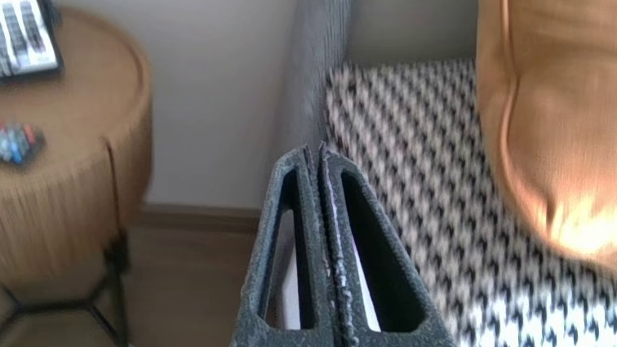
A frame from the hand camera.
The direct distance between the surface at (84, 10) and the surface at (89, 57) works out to 111 mm.
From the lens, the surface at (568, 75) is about 225 mm away.
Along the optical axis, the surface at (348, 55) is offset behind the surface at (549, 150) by 285 mm.
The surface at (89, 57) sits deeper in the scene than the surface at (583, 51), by 470 mm.
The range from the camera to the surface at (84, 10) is 765 mm.
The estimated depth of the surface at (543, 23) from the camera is 245 mm.
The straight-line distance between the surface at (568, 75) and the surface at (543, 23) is 34 mm.
